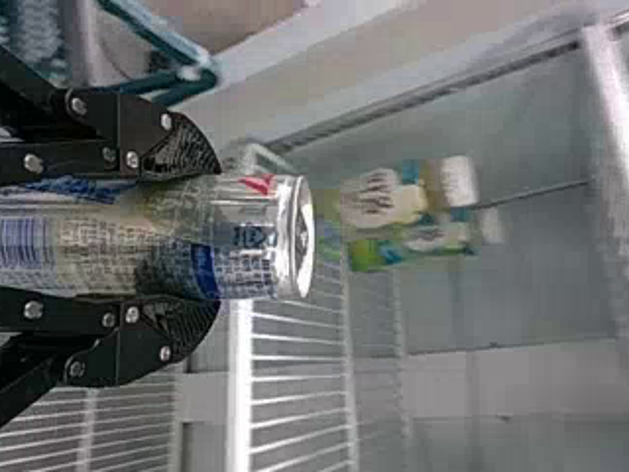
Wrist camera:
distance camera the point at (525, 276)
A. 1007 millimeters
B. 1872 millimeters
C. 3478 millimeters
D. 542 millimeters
D. 542 millimeters

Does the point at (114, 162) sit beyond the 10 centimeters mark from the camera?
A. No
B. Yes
B. Yes

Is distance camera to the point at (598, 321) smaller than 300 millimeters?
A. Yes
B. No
B. No

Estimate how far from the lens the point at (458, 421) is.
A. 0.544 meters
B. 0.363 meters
A. 0.544 meters

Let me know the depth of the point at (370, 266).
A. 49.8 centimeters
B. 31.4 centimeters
A. 49.8 centimeters

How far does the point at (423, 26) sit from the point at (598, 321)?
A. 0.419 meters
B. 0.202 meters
A. 0.419 meters

